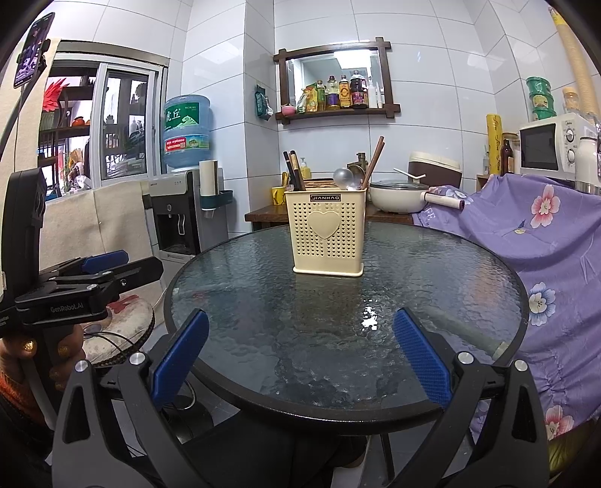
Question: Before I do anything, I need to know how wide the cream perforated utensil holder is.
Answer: The width across the cream perforated utensil holder works out to 13.3 cm.

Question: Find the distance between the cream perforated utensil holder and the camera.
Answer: From the look of it, the cream perforated utensil holder is 40.1 cm from the camera.

